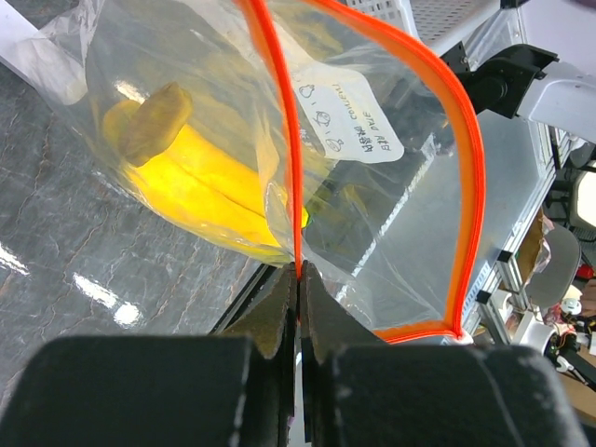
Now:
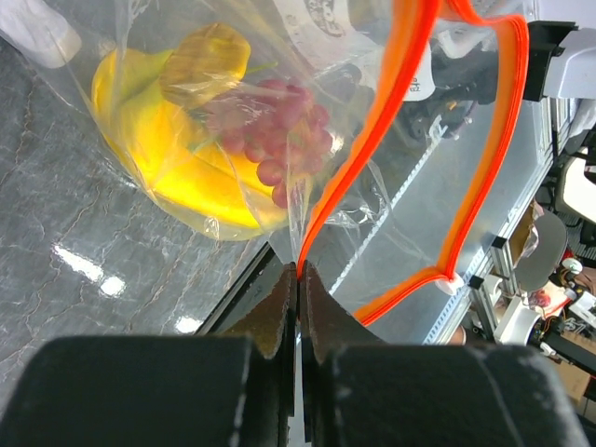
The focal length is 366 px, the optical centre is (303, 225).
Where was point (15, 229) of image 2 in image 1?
[33, 248]
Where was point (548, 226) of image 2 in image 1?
[560, 241]
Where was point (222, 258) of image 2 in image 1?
[223, 273]
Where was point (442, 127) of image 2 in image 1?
[436, 145]
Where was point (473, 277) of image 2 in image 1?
[480, 291]
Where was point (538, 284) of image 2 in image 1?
[553, 300]
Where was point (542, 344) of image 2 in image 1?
[559, 358]
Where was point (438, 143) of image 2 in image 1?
[432, 161]
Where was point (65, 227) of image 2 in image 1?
[77, 245]
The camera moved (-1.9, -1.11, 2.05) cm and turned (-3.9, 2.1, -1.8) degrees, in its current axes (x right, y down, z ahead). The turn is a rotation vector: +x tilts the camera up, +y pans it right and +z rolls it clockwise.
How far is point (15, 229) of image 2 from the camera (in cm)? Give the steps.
In image 1: (33, 248)
Lens distortion: small
Corrected for the turn = (33, 248) rotated by (3.9, -2.1, 1.8) degrees = (12, 214)
Shift in y = 214 - 229 = -15 px
Pixels from centre = 214 - 225 = -11 px
Depth = (focal length * move down - pixels from centre * move ahead) / shift = (366 * (-1.11) - (-11) * 2.05) / (-15) = (-406.26 - (-22.55)) / (-15) = -383.71 / (-15) = 25.6 cm
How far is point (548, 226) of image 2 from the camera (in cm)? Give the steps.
In image 1: (560, 241)
Lens distortion: small
Corrected for the turn = (560, 241) rotated by (3.9, -2.1, 1.8) degrees = (540, 224)
Shift in x = 540 - 548 = -8 px, too small to triangulate
Depth ≈ 135.3 cm
